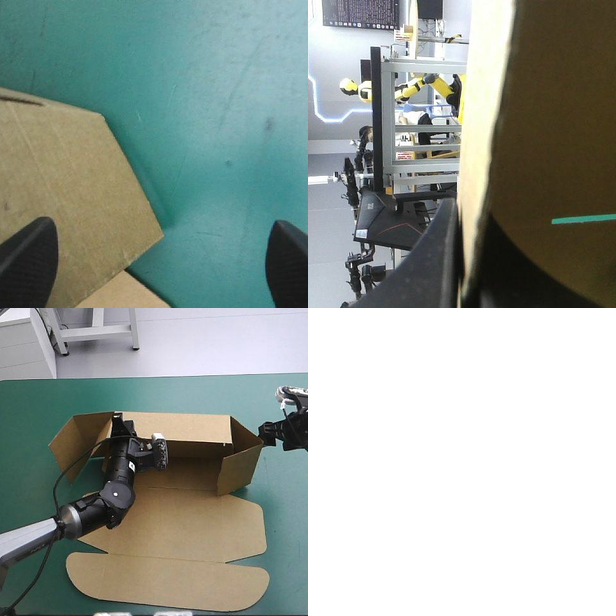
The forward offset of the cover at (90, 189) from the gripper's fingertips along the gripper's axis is 0.074 meters.
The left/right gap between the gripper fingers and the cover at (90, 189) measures 0.040 meters left.
